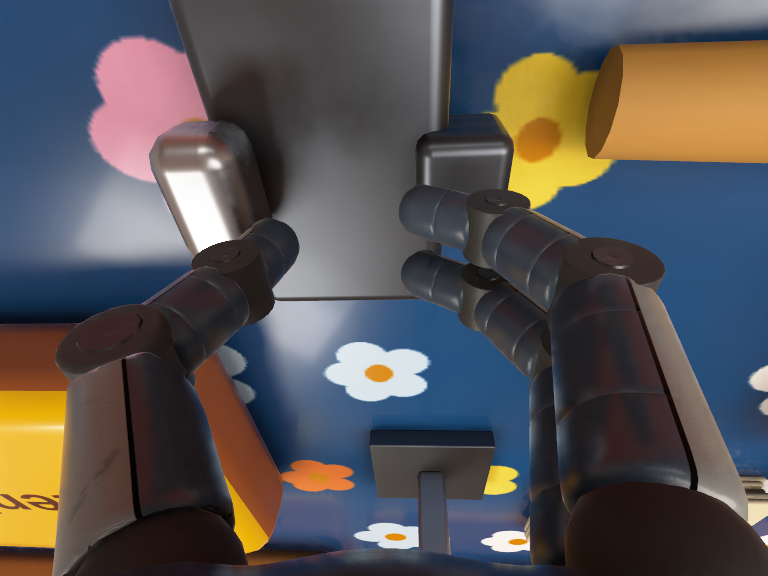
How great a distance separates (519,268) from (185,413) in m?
0.072

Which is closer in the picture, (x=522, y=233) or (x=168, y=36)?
(x=522, y=233)

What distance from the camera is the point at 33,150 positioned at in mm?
212

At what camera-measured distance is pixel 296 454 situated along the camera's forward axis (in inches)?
16.67

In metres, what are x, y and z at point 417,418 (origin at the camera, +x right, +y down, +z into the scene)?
(0.032, 0.125, 0.367)

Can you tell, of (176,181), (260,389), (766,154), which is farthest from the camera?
(260,389)

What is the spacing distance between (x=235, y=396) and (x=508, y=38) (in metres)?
0.301

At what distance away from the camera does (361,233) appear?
0.166 m

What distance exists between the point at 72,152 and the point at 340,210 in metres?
0.167

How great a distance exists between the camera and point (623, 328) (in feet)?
0.188

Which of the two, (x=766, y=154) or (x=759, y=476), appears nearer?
(x=766, y=154)

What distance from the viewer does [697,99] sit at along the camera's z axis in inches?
5.49

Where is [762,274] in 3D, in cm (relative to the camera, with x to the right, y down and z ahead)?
(24.0, -0.9, 24.3)

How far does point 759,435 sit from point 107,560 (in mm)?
508

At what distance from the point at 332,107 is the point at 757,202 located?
0.239 m

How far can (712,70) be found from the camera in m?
0.138

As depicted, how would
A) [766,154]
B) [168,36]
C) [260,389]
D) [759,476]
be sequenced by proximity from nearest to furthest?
1. [766,154]
2. [168,36]
3. [260,389]
4. [759,476]

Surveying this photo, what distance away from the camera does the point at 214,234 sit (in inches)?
5.28

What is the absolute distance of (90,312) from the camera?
29.2 centimetres

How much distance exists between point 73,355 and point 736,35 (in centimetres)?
26.0

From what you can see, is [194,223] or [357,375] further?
[357,375]

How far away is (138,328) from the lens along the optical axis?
79 mm

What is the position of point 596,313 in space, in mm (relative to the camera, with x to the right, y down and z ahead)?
(34, 4, 62)
